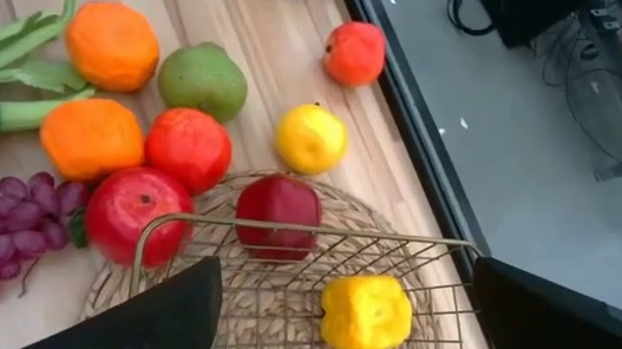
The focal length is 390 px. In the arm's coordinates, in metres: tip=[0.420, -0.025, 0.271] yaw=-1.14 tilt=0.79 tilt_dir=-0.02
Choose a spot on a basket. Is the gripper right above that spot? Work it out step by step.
Basket: at (298, 333)
Where the gripper would land: (207, 315)
Offset right in the picture ≈ 0.089 m
Offset up in the picture ≈ -0.015 m
Picture right, in the arm's axes = (cos(yaw), sin(yaw)) = (cos(-1.14), sin(-1.14)) = (0.418, -0.909)
Picture up, in the arm's axes = (-sin(yaw), cos(yaw)) = (0.909, 0.418)
Move = offset right * picture right + offset up * picture up = 0.089 * (0.418, -0.909) + (-0.015) * (0.909, 0.418) = (0.024, -0.087) m
Goal = tip + move = (0.420, -0.025) + (0.024, -0.087) = (0.444, -0.112) m
Distance to move = sqrt(0.024^2 + (-0.087)^2) = 0.090 m
Lined up (within 0.02 m)? 0.090 >= 0.02, so no
